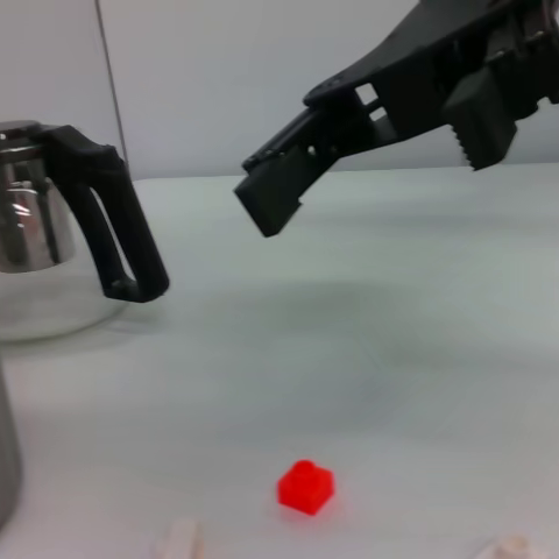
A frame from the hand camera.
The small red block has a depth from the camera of 26.1 cm.
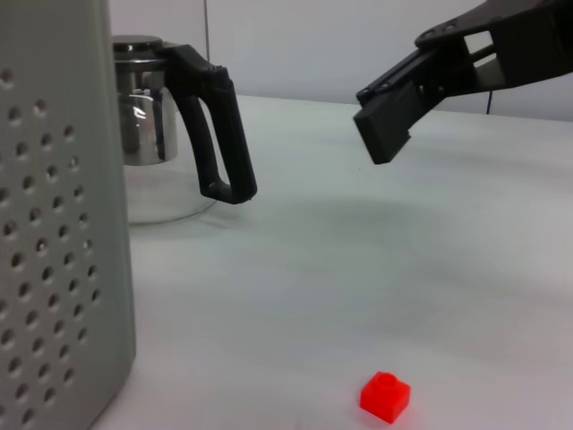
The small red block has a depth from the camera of 22.7 cm.
